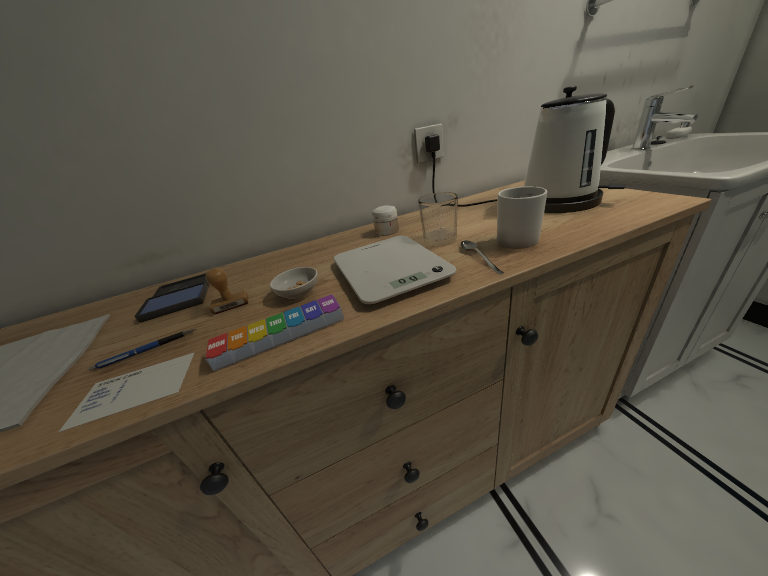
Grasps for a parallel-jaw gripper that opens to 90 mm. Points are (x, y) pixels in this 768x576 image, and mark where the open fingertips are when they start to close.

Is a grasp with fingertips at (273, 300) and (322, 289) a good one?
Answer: Yes

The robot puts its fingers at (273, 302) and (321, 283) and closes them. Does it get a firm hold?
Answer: Yes

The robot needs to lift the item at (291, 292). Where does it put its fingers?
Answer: [[275, 305], [325, 286]]

